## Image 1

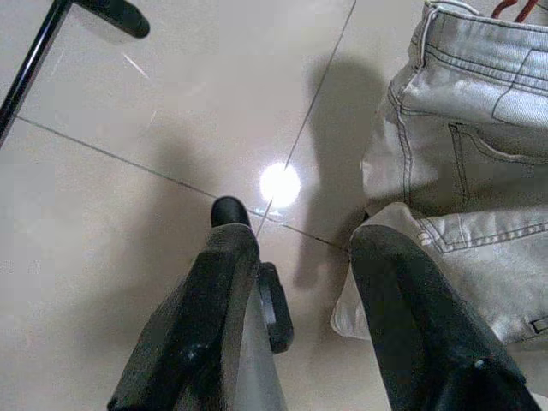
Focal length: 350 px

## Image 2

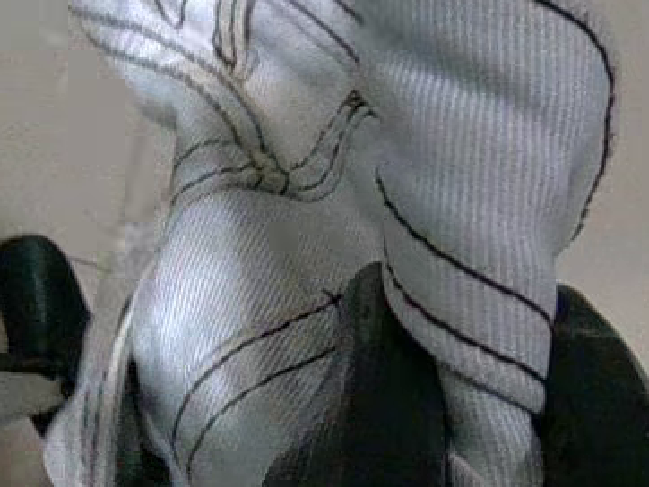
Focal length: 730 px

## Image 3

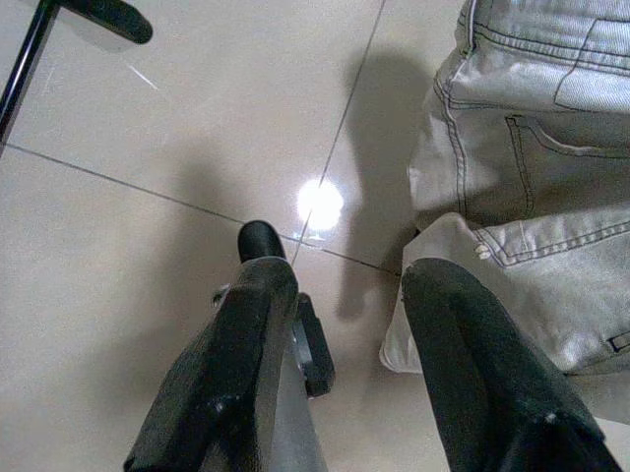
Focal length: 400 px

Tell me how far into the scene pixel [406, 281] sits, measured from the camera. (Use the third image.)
about 0.107 m
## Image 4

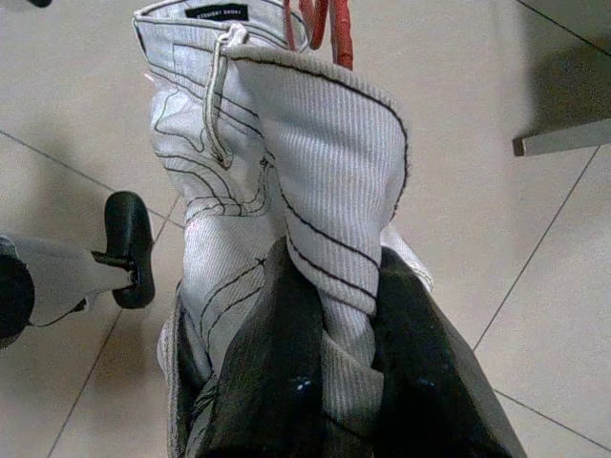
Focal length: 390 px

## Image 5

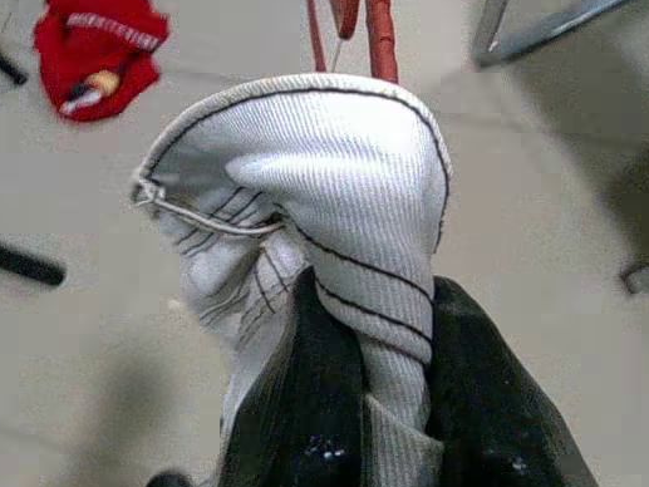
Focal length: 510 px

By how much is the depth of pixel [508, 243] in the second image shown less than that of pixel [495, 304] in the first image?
0.204 m
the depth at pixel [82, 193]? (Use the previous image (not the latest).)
about 0.632 m
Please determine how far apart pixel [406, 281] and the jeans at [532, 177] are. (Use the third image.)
about 0.319 m
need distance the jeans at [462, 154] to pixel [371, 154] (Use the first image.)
about 0.119 m
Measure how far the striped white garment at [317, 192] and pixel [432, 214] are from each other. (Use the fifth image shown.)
about 0.017 m
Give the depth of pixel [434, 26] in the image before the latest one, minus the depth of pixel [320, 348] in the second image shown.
0.522 m
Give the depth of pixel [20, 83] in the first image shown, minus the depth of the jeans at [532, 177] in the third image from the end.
0.211 m
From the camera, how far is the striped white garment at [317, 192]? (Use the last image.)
about 0.065 m
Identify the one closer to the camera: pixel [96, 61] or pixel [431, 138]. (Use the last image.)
pixel [431, 138]
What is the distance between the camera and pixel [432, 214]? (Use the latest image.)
about 0.069 m
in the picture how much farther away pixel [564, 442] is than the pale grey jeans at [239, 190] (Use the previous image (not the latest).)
about 0.589 m
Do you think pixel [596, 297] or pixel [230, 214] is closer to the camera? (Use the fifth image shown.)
pixel [230, 214]
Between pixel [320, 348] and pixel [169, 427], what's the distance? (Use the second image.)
about 0.027 m
